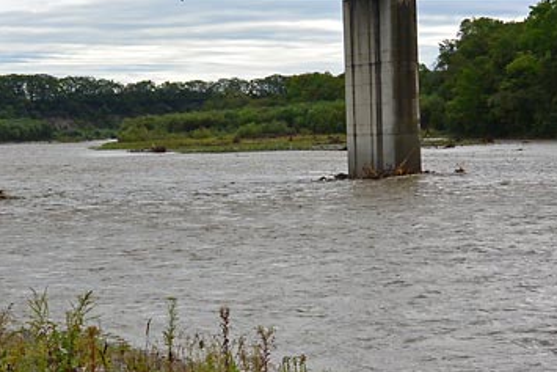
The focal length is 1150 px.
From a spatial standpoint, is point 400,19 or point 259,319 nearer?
point 259,319

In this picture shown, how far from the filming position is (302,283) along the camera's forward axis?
25.1m

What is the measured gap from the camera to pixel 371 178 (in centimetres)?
6478

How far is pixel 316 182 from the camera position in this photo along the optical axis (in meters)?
64.8

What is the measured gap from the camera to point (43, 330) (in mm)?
15335

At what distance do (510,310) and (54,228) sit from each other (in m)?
23.8

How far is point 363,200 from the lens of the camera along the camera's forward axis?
5018 cm

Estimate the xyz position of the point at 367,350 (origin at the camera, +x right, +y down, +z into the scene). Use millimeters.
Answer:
(1324, 2440, 17049)

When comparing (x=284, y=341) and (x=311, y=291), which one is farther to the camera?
(x=311, y=291)

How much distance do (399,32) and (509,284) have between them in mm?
42268

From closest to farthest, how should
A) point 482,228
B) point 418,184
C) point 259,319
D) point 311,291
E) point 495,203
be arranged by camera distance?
1. point 259,319
2. point 311,291
3. point 482,228
4. point 495,203
5. point 418,184

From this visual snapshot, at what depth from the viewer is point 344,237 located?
3479cm

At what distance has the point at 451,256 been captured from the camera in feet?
95.9

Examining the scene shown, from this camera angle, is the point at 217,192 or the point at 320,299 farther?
the point at 217,192

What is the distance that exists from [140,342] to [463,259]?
1255 cm

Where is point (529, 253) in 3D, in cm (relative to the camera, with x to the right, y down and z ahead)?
(640, 172, 2938)

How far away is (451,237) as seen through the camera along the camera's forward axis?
3378 cm

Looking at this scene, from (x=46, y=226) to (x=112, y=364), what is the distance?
2729cm

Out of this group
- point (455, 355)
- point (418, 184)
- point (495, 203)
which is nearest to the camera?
point (455, 355)

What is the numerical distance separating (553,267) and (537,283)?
2738 mm

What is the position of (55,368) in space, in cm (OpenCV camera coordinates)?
(-241, 197, 1242)

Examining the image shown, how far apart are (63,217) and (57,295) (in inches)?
887

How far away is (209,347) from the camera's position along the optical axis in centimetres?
1660
